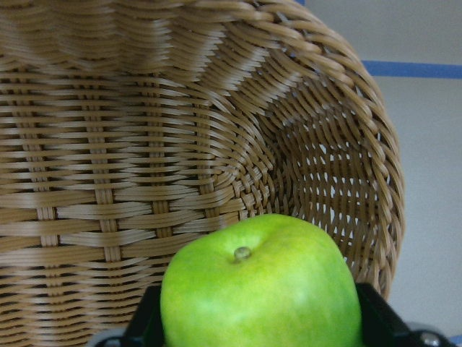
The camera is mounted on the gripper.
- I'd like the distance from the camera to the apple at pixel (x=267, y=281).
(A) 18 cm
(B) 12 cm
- B
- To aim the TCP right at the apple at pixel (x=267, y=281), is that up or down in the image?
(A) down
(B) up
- B
